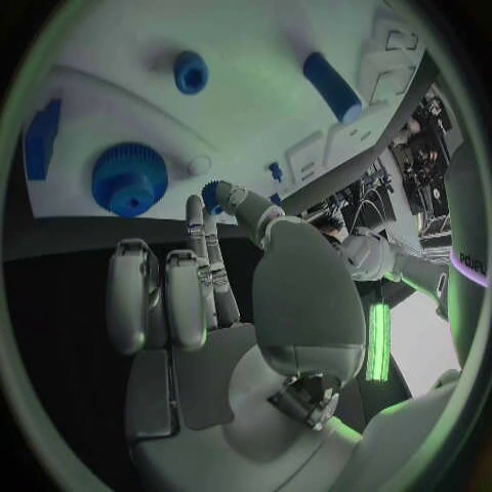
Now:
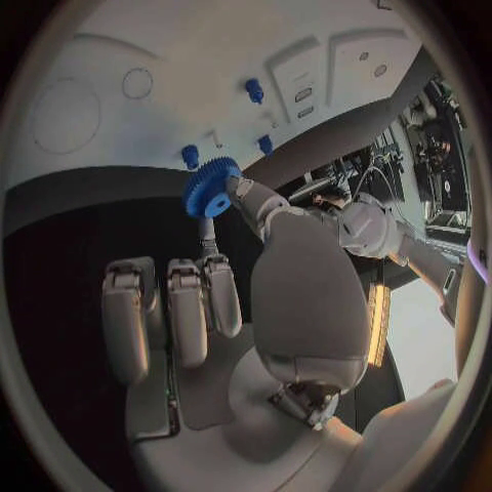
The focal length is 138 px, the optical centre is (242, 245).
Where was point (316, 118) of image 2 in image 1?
[314, 176]
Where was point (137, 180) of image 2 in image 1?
[171, 230]
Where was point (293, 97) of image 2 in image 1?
[300, 169]
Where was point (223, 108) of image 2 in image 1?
[252, 181]
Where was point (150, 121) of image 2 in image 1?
[199, 191]
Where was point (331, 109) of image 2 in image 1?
[327, 167]
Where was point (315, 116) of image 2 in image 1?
[314, 175]
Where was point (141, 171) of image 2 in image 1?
[177, 224]
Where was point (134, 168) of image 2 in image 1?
[173, 221]
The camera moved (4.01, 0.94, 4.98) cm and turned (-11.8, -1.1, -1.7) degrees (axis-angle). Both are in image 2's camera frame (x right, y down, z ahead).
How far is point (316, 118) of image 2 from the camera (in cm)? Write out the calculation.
Match in image 1: (314, 176)
Lens distortion: too large to triangulate
Depth by eye ≈ 17.6 cm
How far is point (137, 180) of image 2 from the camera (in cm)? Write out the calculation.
Match in image 1: (171, 230)
Lens distortion: too large to triangulate
Depth by eye ≈ 16.3 cm
